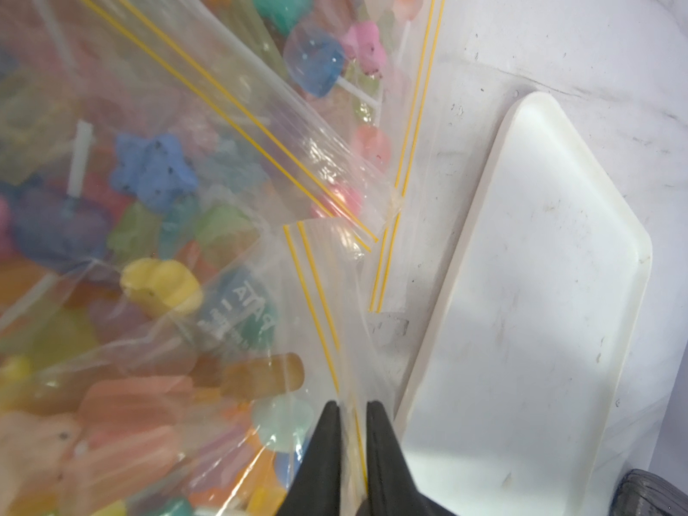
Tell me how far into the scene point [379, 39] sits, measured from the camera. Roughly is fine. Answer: 12 centimeters
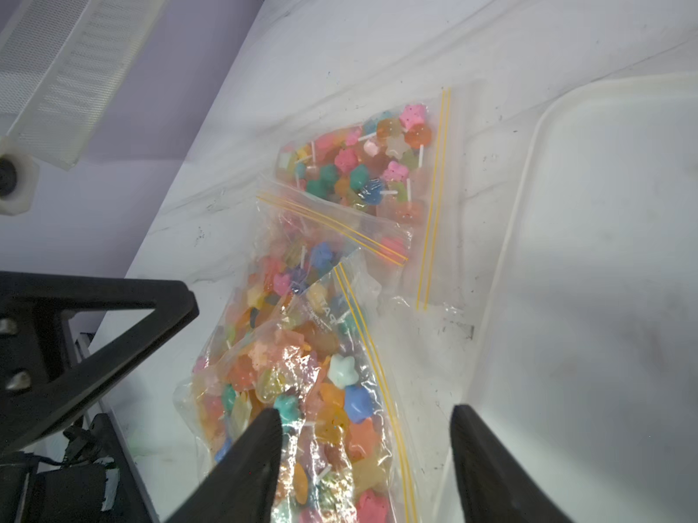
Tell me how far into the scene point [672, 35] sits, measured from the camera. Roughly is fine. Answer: 17 centimeters
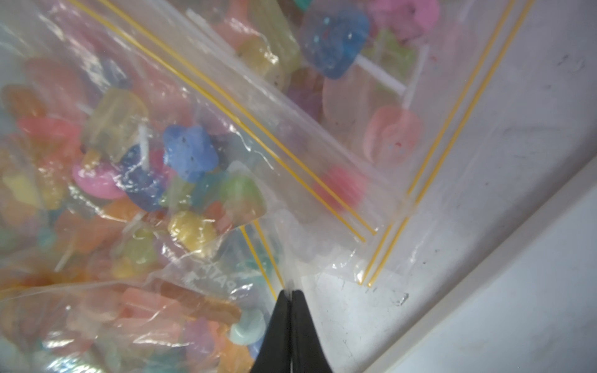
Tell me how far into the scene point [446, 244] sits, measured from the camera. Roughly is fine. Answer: 11 centimeters
